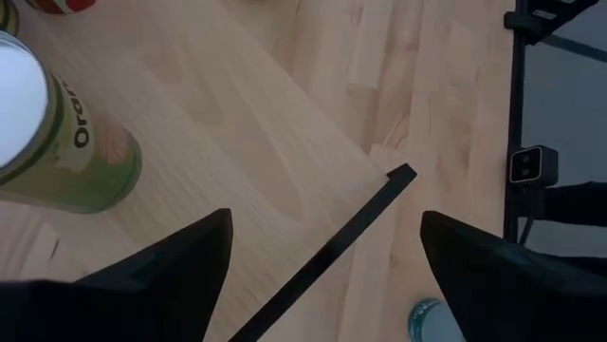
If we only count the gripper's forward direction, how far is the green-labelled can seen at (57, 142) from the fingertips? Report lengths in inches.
Approximately 1.1 in.
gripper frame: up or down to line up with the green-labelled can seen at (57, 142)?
It's up.
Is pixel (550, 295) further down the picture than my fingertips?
Yes.
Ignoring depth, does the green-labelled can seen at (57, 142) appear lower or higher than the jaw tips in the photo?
In the photo, the green-labelled can seen at (57, 142) appears higher than the jaw tips.
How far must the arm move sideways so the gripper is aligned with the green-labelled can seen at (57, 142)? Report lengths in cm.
From here, 11.5 cm left.
